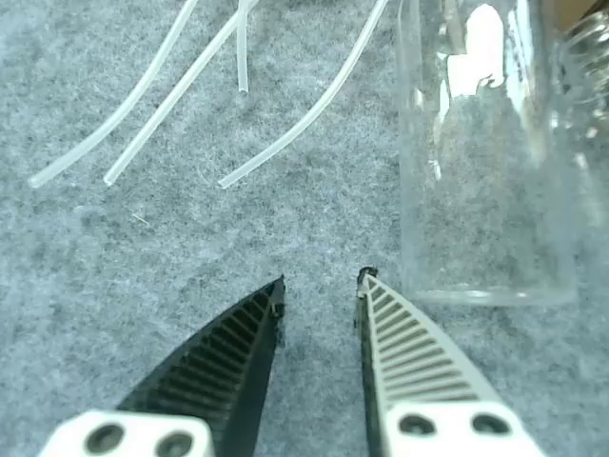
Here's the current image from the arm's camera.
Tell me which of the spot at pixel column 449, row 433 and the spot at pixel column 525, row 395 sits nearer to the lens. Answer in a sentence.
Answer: The nearer to the camera, of the spot at pixel column 449, row 433 and the spot at pixel column 525, row 395, is the spot at pixel column 449, row 433.
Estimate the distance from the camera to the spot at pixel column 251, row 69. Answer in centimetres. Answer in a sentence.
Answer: Seen from the camera, the spot at pixel column 251, row 69 lies at a depth of 14.4 cm.
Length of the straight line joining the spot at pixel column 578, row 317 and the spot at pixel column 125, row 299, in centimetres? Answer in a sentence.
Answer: The Euclidean distance from the spot at pixel column 578, row 317 to the spot at pixel column 125, row 299 measures 14.0 cm.
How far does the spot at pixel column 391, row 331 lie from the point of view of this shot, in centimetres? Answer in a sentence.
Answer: The range from the camera to the spot at pixel column 391, row 331 is 10.2 cm.
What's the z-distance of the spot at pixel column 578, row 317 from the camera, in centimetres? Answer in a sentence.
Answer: In camera coordinates, the spot at pixel column 578, row 317 has a depth of 12.8 cm.
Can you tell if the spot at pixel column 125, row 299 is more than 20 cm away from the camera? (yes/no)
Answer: no
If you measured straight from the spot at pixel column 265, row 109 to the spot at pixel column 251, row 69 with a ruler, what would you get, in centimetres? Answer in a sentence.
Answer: The spot at pixel column 265, row 109 and the spot at pixel column 251, row 69 are 1.4 cm apart.
